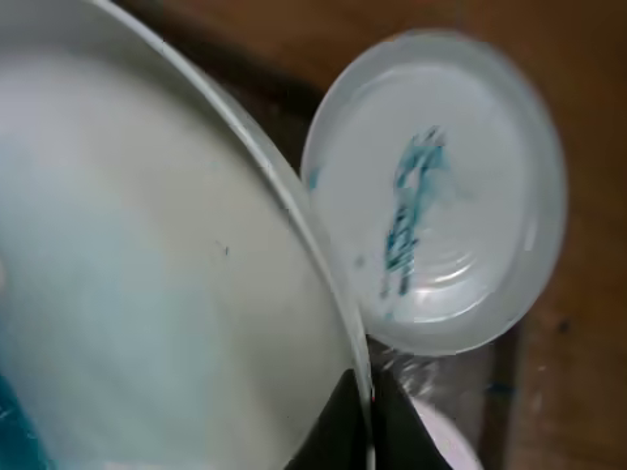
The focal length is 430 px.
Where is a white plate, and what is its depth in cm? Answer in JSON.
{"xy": [434, 165], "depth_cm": 26.5}
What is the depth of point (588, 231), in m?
0.35
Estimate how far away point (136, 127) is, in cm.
11.1
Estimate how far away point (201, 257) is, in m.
0.11
